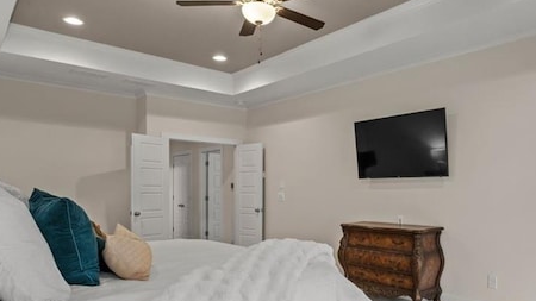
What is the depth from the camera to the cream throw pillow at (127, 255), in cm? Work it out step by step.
Edges: (120, 224), (121, 278)
True span parallel to the image plane ≈ 29.6 cm
Span in the image = √((121 − 120)² + (278 − 224)²) = 54 px
Focal length ≈ 410 px
Depth = focal length × true span / span in the image = 410 × 29.6 / 54 = 224.7 cm
